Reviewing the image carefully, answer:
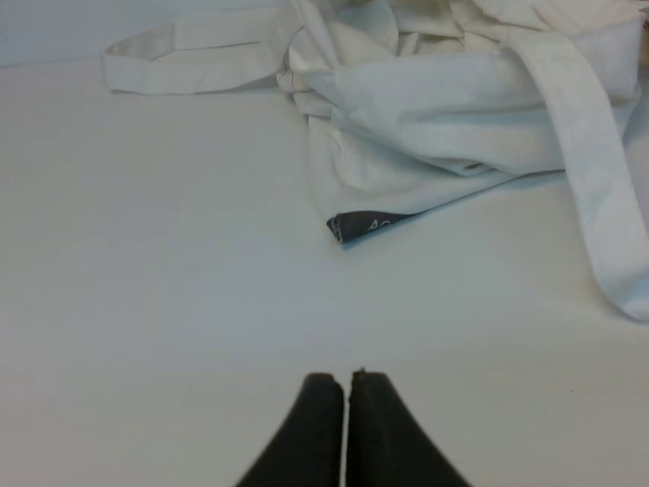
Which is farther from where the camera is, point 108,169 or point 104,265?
point 108,169

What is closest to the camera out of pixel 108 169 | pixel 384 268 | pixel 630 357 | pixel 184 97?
pixel 630 357

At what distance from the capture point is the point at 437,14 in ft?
1.57

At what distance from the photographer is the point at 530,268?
32.7cm

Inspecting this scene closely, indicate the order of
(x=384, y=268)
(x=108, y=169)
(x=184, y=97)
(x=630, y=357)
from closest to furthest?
(x=630, y=357)
(x=384, y=268)
(x=108, y=169)
(x=184, y=97)

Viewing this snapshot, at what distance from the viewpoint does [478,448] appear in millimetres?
258

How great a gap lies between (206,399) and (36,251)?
14.8 cm

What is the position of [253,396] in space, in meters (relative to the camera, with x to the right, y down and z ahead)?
(-0.030, 0.064, 0.287)

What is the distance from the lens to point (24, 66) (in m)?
0.56

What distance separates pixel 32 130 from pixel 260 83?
15.8 cm

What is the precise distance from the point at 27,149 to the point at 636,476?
0.40m

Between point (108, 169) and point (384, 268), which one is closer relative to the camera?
point (384, 268)

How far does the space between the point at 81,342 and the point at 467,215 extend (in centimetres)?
20.1

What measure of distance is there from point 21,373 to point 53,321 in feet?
0.10

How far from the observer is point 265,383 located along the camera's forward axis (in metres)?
0.29

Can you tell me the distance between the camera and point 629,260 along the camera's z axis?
284 mm

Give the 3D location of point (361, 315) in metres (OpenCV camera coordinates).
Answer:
(0.017, 0.033, 0.315)

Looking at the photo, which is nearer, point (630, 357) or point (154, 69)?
point (630, 357)

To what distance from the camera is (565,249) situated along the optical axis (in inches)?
13.19

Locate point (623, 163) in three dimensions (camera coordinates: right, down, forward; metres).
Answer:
(0.123, -0.033, 0.286)

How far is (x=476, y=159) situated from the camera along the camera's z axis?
1.167ft

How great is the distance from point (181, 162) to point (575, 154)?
0.784 feet

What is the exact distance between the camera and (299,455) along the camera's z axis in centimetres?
8.6
